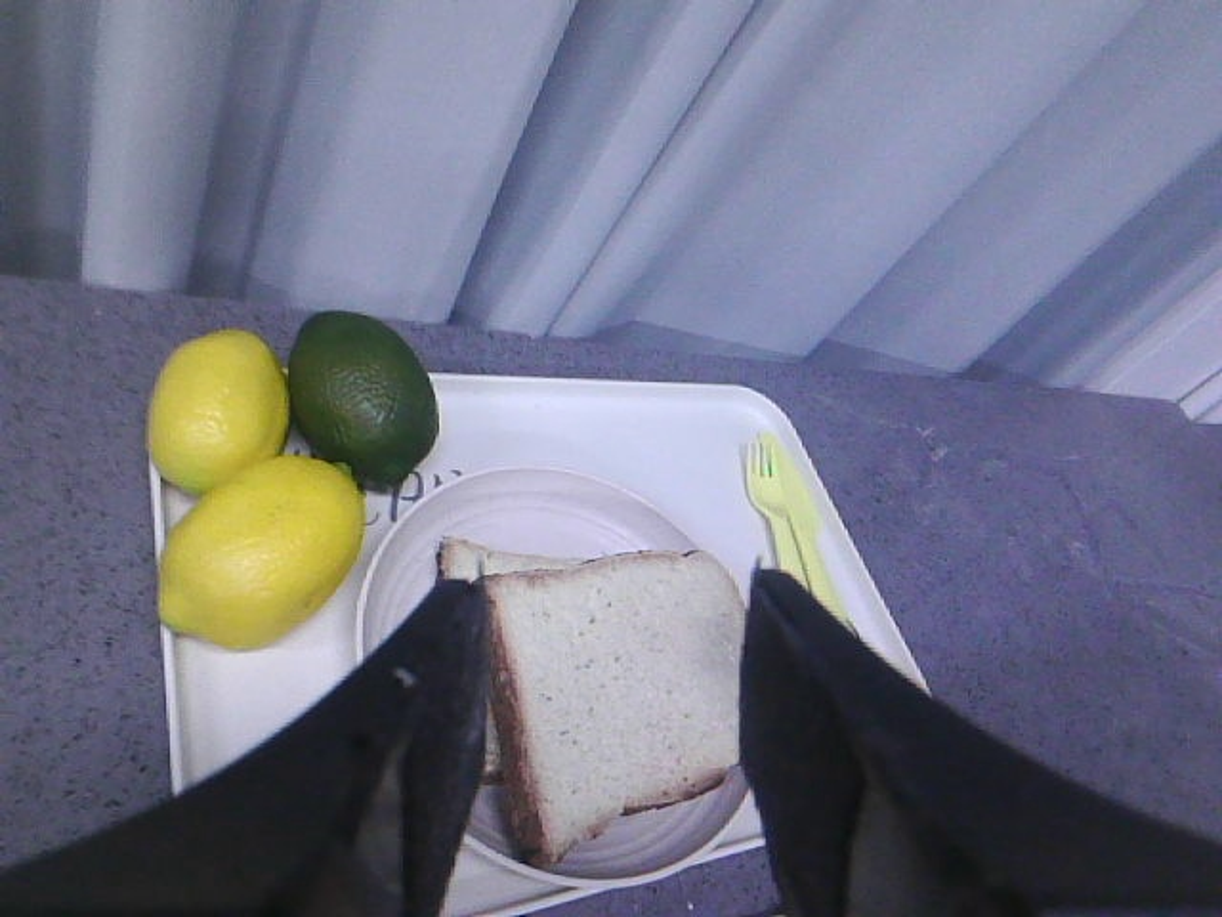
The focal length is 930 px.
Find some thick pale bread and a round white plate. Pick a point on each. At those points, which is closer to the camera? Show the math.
Thick pale bread: at (617, 648), depth ≈ 39.7 cm
Round white plate: at (524, 511), depth ≈ 48.7 cm
Comparison: 39.7 < 48.7
Closer: thick pale bread
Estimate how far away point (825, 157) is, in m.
0.555
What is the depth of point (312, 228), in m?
0.483
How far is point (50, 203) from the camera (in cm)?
42.6
